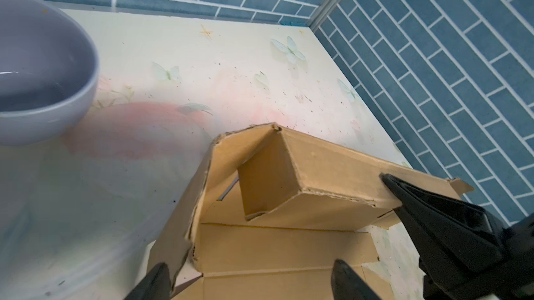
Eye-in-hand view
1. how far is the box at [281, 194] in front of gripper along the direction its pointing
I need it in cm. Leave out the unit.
5.0
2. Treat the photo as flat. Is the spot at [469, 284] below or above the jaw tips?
below
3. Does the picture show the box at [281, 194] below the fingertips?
no
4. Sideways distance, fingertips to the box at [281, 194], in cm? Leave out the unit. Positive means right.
2.3
